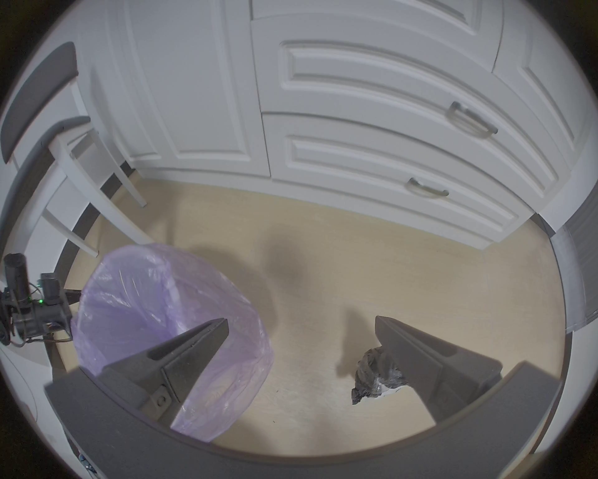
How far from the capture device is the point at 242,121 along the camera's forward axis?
1.006 feet

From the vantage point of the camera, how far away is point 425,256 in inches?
15.75

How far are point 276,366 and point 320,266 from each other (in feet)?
0.82

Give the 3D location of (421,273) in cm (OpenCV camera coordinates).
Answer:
(34.1, 9.3, 37.6)

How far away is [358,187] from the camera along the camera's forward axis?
38.5cm

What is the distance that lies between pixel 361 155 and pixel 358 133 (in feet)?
0.17

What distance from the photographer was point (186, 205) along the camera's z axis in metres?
0.51

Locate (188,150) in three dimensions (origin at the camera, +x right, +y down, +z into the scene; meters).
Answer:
(-0.348, -0.284, 0.409)

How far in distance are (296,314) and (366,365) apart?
177 millimetres

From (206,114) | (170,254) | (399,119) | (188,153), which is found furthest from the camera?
(188,153)

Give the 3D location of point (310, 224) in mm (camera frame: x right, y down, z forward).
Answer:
(36, -44, 458)

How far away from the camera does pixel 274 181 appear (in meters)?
0.46

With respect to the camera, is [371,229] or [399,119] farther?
[371,229]

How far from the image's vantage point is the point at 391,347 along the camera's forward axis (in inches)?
2.85

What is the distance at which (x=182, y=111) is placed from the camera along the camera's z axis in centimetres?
29.3

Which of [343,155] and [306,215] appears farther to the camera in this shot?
[306,215]

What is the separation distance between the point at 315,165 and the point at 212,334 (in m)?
0.39

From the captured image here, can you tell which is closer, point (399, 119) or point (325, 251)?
point (399, 119)

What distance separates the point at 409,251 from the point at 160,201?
2.994 ft

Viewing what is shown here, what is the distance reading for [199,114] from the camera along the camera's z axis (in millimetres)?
299

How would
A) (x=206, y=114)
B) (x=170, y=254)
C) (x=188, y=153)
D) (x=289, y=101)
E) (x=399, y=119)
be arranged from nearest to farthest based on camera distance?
(x=170, y=254)
(x=399, y=119)
(x=289, y=101)
(x=206, y=114)
(x=188, y=153)

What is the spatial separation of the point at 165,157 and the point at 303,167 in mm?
520

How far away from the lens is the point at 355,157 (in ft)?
1.04
